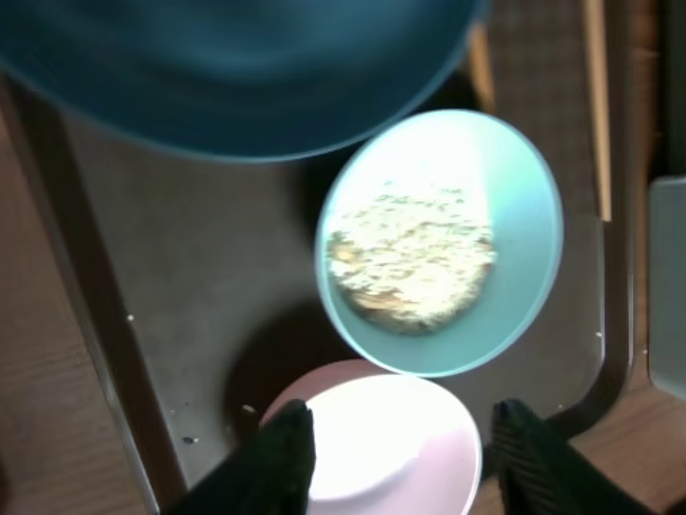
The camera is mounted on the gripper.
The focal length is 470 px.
| required end effector move to reach the light blue bowl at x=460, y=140 | 2.9 centimetres right / 2.6 centimetres up / 15.0 centimetres forward. |
